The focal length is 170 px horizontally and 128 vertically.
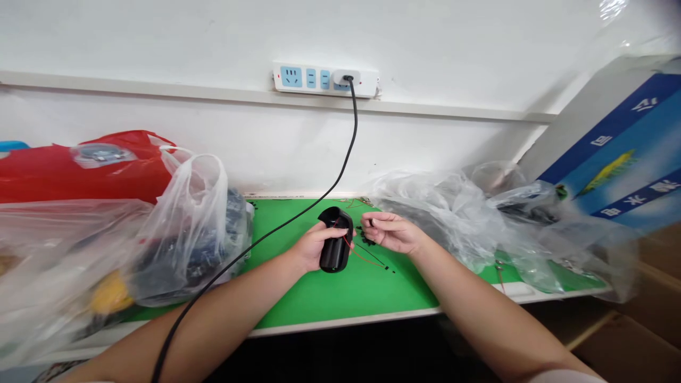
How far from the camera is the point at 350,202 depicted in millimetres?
529

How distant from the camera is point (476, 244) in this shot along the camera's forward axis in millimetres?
309

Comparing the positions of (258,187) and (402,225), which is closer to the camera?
(402,225)

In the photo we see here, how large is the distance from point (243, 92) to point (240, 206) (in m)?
0.30

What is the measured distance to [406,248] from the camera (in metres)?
0.31

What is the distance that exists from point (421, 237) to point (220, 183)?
343mm

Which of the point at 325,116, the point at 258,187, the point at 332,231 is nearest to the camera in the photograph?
the point at 332,231

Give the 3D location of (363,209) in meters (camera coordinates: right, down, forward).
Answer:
(0.056, 0.071, 0.500)

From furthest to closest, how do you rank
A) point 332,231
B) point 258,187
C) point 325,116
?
point 258,187 > point 325,116 > point 332,231

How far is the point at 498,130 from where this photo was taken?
44.7 centimetres

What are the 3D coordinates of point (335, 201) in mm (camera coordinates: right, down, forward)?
(-28, 44, 536)

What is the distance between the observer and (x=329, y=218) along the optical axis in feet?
1.08

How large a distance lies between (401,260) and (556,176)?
0.47 meters

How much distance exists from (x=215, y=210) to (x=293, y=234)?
0.20 m

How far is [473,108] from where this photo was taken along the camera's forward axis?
1.281 ft

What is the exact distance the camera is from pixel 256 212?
459mm

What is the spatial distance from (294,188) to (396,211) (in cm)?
31.8

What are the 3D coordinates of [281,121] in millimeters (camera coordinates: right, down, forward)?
(-139, -205, 370)

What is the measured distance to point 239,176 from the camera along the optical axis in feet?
1.55

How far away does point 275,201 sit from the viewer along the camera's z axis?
513 mm

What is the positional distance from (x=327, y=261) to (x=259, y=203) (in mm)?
336
